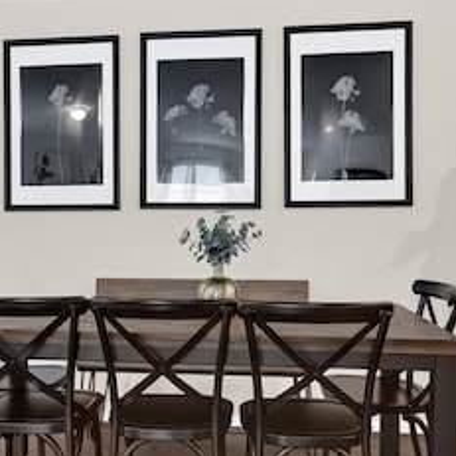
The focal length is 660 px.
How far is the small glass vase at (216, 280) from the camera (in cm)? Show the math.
Edge pixels: (198, 289), (238, 289)
Real size ≈ 17.2 cm
Size in the image = 238 − 198 = 40 px
Depth = focal length × real size ÷ size in the image = 660 × 17.2 ÷ 40 = 283.8 cm
